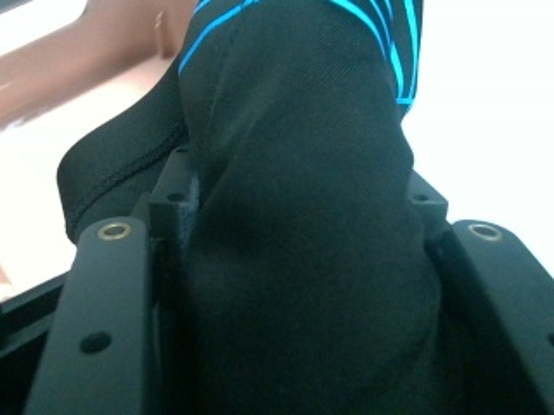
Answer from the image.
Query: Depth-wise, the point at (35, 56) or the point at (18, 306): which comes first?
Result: point at (18, 306)
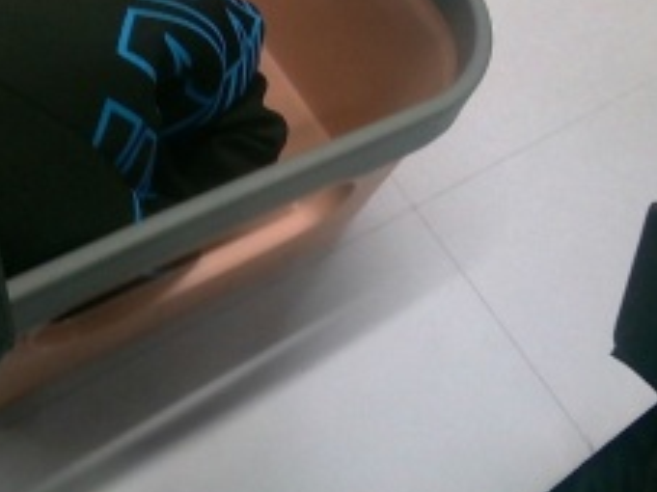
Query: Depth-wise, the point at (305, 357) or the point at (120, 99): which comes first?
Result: point at (120, 99)
